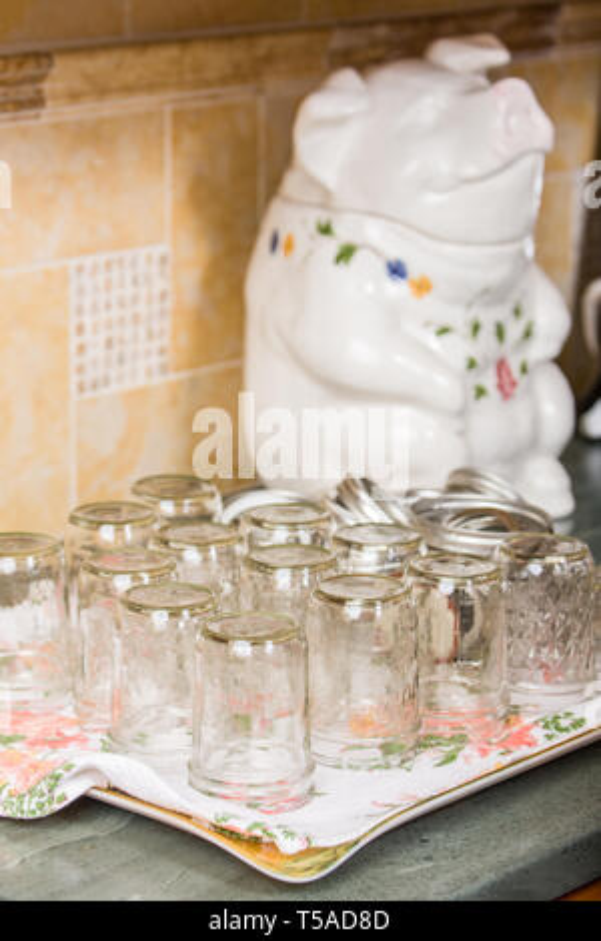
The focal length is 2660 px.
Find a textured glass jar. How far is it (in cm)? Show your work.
Location: (361, 671)
Edges: (361, 575), (365, 769)
Span in the image = √((365 - 361)² + (769 - 575)²) = 194 px
True span ≈ 11.5 cm
Depth = focal length × true span / span in the image = 2660 × 11.5 / 194 = 157.7 cm
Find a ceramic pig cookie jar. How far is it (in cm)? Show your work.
Location: (417, 273)
Edges: (385, 65), (441, 485)
Span in the image = √((441 - 385)² + (485 - 65)²) = 424 px
True span ≈ 30.7 cm
Depth = focal length × true span / span in the image = 2660 × 30.7 / 424 = 192.6 cm
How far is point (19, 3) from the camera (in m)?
1.81
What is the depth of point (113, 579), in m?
1.61
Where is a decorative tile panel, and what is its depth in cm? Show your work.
Location: (119, 319)
Edges: (107, 391), (133, 249)
Span in the image = √((133 - 107)² + (391 - 249)²) = 144 px
True span ≈ 10.7 cm
Depth = focal length × true span / span in the image = 2660 × 10.7 / 144 = 197.7 cm
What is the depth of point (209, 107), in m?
2.00
